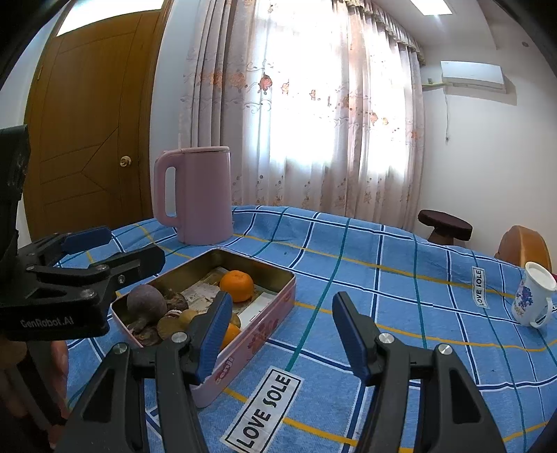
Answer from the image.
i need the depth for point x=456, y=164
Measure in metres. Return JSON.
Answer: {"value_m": 1.66}
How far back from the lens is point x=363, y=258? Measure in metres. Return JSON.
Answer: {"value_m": 0.40}
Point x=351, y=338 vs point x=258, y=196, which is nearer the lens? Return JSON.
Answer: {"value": "point x=351, y=338"}
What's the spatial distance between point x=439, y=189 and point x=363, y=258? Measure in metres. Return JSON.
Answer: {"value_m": 2.32}
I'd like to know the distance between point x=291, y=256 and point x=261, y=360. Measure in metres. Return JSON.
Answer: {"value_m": 0.25}
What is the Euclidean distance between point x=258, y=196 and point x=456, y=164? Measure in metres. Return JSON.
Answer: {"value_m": 2.21}
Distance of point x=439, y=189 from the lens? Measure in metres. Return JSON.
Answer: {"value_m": 1.91}
